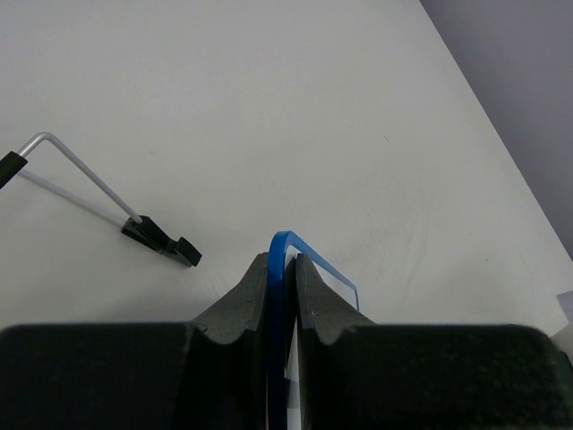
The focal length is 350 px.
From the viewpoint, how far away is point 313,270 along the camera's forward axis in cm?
11.9

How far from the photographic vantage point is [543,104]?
66.0 cm

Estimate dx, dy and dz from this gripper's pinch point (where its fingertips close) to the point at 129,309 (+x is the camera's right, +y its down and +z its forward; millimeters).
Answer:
(-138, 61, 157)

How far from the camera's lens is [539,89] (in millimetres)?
656

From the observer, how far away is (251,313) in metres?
0.084

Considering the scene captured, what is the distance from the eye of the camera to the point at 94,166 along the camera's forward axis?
1.093ft

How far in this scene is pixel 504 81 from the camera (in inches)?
27.48

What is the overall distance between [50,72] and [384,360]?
0.428 meters

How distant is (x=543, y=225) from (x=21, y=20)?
840mm

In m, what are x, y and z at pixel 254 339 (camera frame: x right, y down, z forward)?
(-0.006, 0.021, 0.063)

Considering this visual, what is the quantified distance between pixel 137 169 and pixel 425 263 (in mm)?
382

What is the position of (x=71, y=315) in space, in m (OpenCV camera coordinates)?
(-0.180, 0.078, 0.288)

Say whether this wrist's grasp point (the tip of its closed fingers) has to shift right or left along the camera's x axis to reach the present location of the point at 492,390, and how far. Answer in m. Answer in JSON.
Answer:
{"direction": "right", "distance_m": 0.019}

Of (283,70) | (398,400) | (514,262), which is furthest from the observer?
(514,262)

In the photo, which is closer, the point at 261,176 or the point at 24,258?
the point at 24,258

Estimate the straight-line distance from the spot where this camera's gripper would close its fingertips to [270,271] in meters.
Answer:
0.031

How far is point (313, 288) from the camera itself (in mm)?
101

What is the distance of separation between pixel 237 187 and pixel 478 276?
391mm

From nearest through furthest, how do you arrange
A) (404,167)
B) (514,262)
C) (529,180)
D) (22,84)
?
(22,84)
(404,167)
(514,262)
(529,180)

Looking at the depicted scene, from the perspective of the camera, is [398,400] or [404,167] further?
[404,167]

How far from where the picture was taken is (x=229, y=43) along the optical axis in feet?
1.514

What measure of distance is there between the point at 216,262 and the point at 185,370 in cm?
32.7

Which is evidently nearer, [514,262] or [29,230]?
[29,230]

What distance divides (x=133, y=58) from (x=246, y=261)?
0.260m

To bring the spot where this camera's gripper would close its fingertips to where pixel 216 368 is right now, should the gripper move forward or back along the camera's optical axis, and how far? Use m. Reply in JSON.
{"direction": "back", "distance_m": 0.105}

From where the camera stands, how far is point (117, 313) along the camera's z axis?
30.2cm

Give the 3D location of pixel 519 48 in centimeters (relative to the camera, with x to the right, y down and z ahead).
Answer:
(44.0, -32.7, 66.1)
